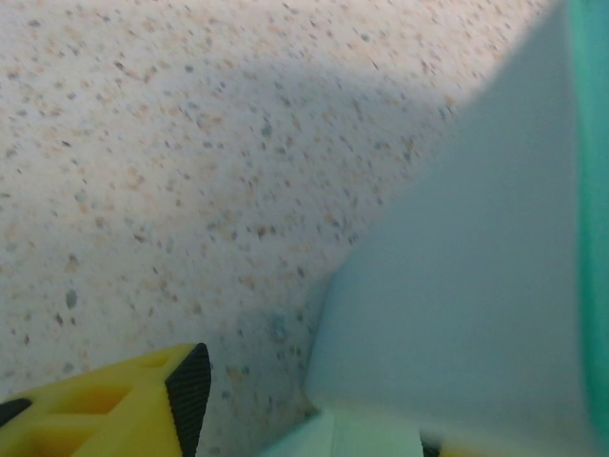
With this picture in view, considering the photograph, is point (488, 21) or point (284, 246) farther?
point (488, 21)

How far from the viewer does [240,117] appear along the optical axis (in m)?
0.138

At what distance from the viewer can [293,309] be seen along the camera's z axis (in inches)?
4.73

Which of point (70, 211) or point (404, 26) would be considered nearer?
point (70, 211)

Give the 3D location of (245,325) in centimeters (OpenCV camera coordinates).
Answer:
(-1.9, 3.1, 11.7)

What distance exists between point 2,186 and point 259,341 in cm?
9.8

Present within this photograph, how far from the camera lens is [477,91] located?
156 millimetres

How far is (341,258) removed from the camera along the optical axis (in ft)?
0.417

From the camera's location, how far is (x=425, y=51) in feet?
0.521

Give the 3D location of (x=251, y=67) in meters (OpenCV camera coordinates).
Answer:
(-0.021, -0.063, 0.145)

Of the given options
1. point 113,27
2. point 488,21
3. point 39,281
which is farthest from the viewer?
point 488,21

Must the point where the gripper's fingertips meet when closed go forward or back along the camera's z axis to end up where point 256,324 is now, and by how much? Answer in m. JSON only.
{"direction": "forward", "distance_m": 0.024}

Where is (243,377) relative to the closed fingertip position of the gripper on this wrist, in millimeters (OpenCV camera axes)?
(-20, 11, 19)

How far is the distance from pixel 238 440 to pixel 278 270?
0.051 metres

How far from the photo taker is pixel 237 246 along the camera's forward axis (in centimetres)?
12.4

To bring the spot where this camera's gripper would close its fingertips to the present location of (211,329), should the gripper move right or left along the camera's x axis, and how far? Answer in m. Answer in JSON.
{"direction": "left", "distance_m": 0.030}

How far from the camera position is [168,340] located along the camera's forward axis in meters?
0.113

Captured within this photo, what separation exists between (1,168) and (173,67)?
0.068 metres

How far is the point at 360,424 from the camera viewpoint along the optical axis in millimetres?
112

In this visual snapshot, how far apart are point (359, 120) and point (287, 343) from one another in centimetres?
8.7

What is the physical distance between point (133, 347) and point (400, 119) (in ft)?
0.409

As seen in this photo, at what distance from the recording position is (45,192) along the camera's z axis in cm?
12.1

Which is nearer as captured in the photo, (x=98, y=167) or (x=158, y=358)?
(x=158, y=358)

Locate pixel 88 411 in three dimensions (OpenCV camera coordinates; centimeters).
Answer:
(-4.1, 3.5, 6.9)

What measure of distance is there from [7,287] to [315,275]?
9.5cm

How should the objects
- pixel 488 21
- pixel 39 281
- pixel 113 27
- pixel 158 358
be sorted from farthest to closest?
pixel 488 21 → pixel 113 27 → pixel 39 281 → pixel 158 358

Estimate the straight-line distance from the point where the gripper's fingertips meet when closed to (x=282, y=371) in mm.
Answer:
25
